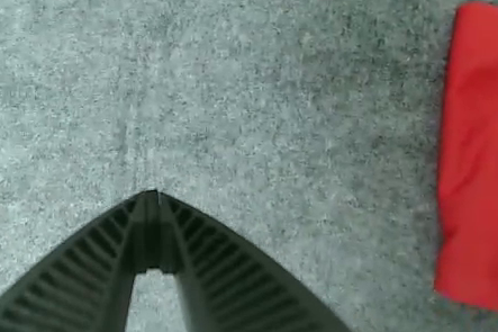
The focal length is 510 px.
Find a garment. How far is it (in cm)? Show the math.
Location: (495, 163)
Endpoints: (492, 6), (492, 308)
Span in pixels = 308 - 6 = 302 px
True span ~ 14.9 cm
Distance from the camera = focal length * true span / span in pixels = 510 * 14.9 / 302 = 25.2 cm
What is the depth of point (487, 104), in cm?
25.6
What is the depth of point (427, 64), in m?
0.264
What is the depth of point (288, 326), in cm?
8.4
